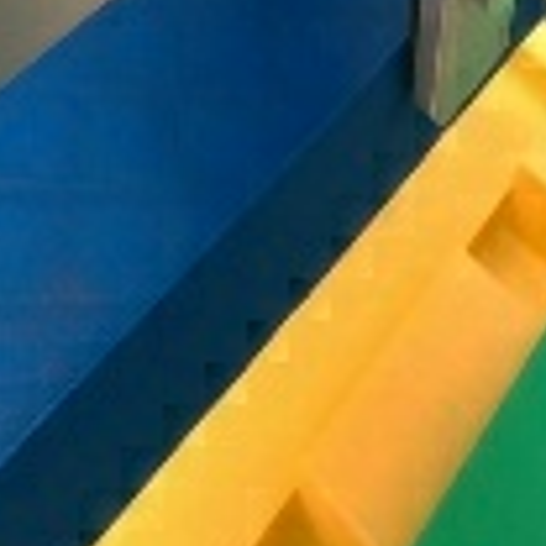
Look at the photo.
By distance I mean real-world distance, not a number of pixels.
the spot at <107, 244>–the spot at <170, 322> distance	1.2 cm.
nearest pick (the spot at <480, 44>, the spot at <422, 217>)	The spot at <480, 44>.
the spot at <401, 280> z distance from camera	24.7 cm.
distance from camera to the spot at <160, 396>	12.2 cm.
measured depth of the spot at <44, 317>	11.1 cm.
depth to the spot at <107, 244>	11.6 cm.
the spot at <170, 322> z distance from camera	11.7 cm.
